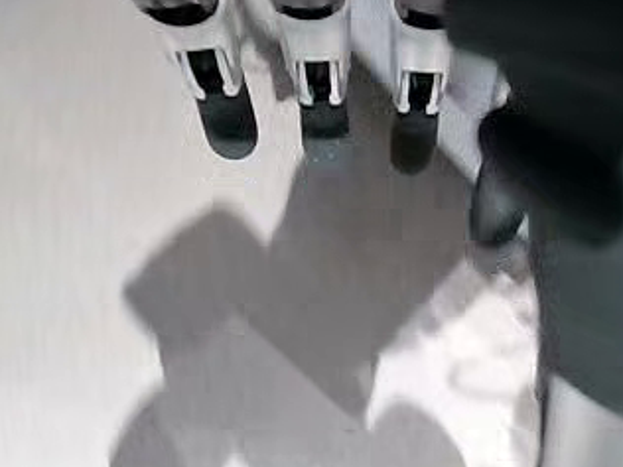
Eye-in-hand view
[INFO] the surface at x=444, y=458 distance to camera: 25.8 inches.
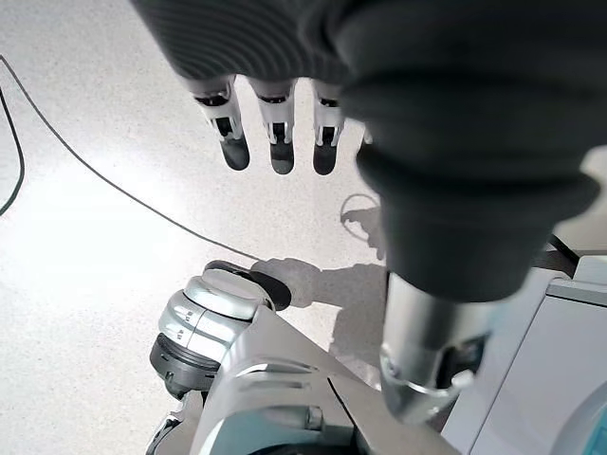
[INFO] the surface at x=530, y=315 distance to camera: 22.8 inches.
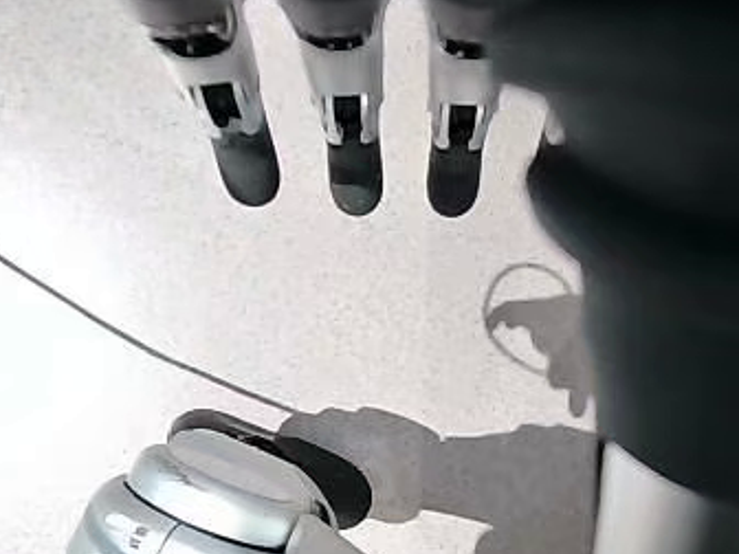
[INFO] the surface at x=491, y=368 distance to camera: 26.6 inches.
